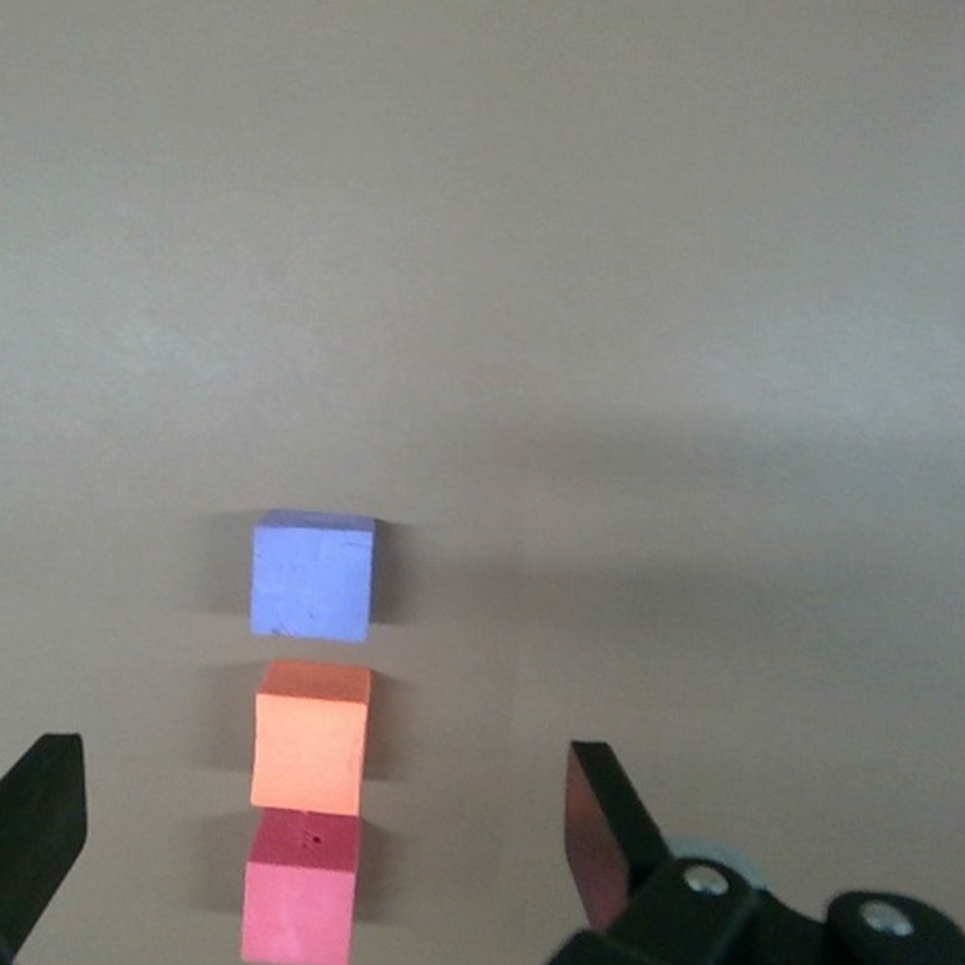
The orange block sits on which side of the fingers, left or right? left
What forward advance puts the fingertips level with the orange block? about 27 centimetres
